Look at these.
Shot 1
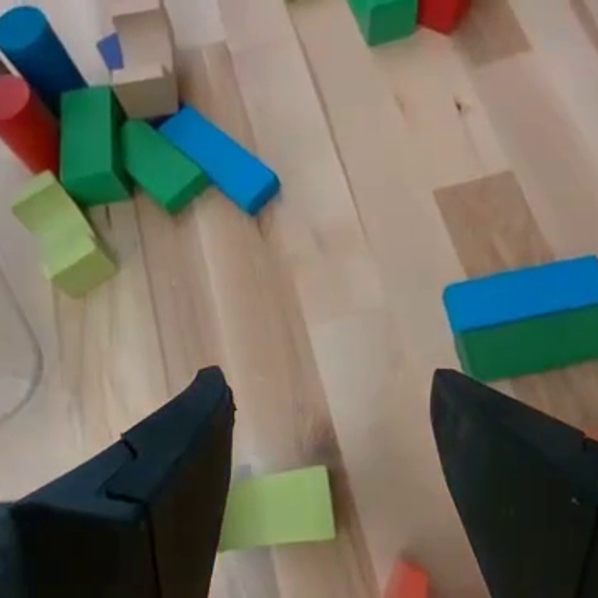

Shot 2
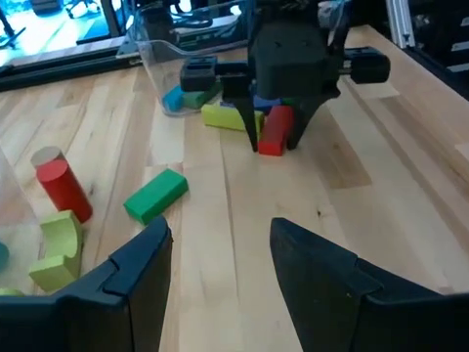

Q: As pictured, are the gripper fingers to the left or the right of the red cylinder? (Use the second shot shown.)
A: right
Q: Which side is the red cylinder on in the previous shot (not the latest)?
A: left
